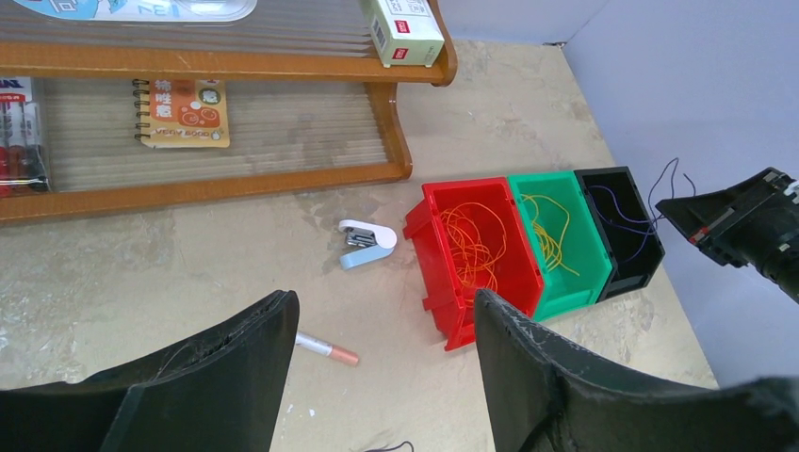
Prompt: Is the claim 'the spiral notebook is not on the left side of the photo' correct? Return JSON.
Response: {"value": "no"}

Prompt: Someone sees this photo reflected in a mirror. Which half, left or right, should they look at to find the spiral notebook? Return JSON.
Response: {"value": "right"}

